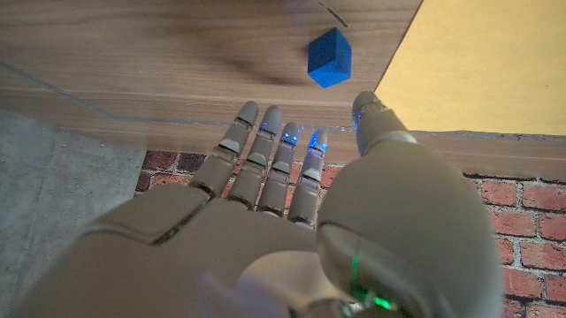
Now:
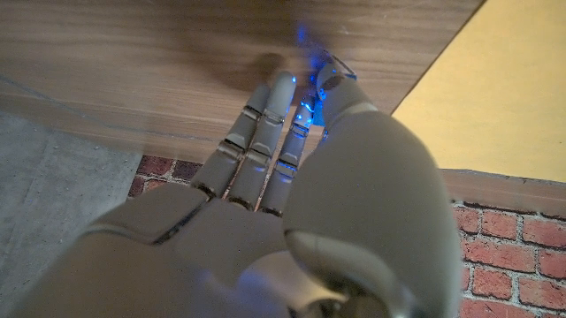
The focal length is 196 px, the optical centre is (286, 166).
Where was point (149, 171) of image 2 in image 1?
[155, 166]
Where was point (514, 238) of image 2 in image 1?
[514, 204]
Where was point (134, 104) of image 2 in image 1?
[141, 87]
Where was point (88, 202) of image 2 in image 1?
[98, 199]
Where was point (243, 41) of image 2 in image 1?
[245, 0]
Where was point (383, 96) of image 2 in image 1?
[377, 50]
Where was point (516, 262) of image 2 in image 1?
[516, 228]
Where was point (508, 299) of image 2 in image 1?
[511, 263]
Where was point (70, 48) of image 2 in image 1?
[82, 26]
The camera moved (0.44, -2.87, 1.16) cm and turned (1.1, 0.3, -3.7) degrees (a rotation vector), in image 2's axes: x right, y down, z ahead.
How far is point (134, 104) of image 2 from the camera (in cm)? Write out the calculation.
Match in image 1: (141, 87)
Lens distortion: small, but non-square pixels can throw off triangulation
Depth by eye ≈ 23.1 cm
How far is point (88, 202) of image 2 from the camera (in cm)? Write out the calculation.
Match in image 1: (98, 199)
Lens distortion: small
Without the rotation = (98, 199) rotated by (-1.1, -0.3, 3.7) degrees = (94, 191)
Parallax in y = 191 - 202 = -11 px
Pixels from centre = 191 - 166 = 25 px
Depth = (focal length × move down - pixels from centre × move ahead) / parallax = (196 × (-2.87) - 25 × 1.16) / (-11) = (-562.52 - 29) / (-11) = -591.52 / (-11) = 53.8 cm
